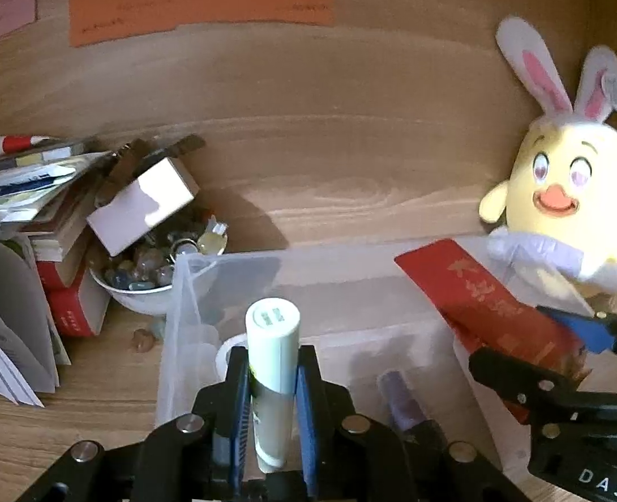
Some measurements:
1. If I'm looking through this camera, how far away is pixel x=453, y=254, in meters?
About 0.211 m.
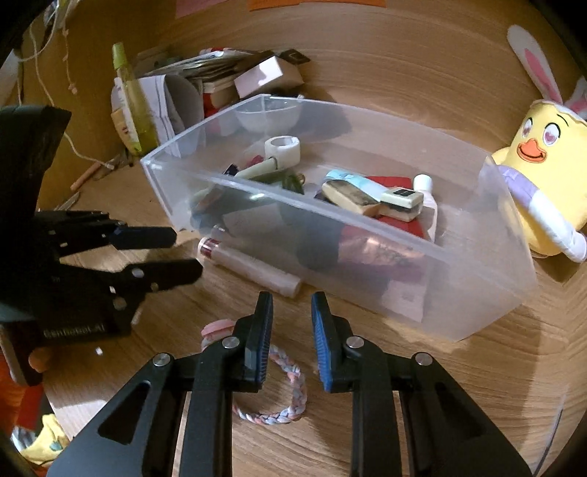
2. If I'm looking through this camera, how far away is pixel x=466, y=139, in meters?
About 0.219 m.
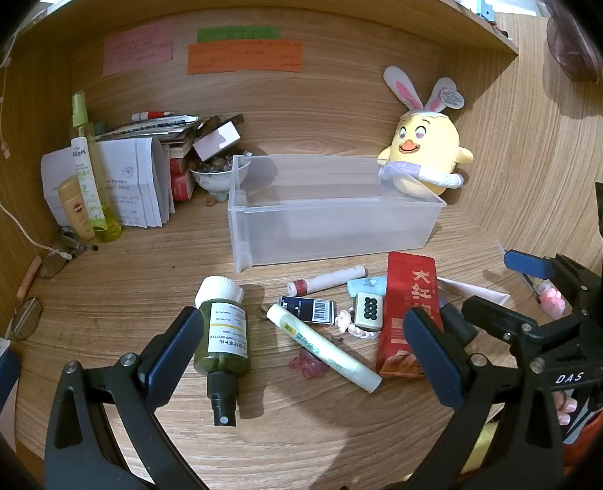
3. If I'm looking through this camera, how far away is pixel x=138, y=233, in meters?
About 0.290 m.
